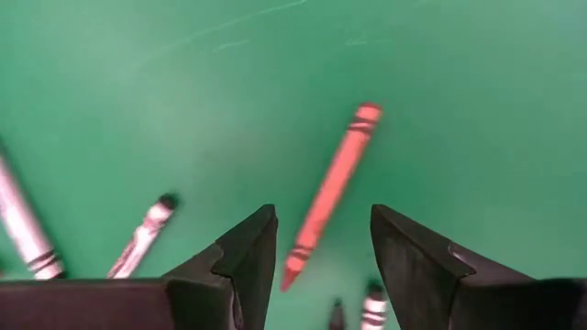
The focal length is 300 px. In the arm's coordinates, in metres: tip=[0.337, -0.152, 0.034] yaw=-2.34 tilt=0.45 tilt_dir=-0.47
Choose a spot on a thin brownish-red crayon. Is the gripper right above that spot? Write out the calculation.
Thin brownish-red crayon: at (331, 187)
Spot straight below the gripper: (327, 213)
Error right in the picture ≈ 0.002 m
Error up in the picture ≈ 0.012 m
Picture right, in the arm's axes = (cos(yaw), sin(yaw)) = (cos(-2.34), sin(-2.34)) = (-0.696, -0.718)
Picture up, in the arm's axes = (-sin(yaw), cos(yaw)) = (0.718, -0.696)
Move = error right · picture right + error up · picture up = 0.002 · (-0.696, -0.718) + 0.012 · (0.718, -0.696) = (0.007, -0.010) m
Goal = tip + move = (0.337, -0.152) + (0.007, -0.010) = (0.344, -0.162) m
Length of the move = √(0.007² + (-0.010)²) = 0.012 m
Lined up (within 0.02 m)? 0.012 < 0.02, so yes
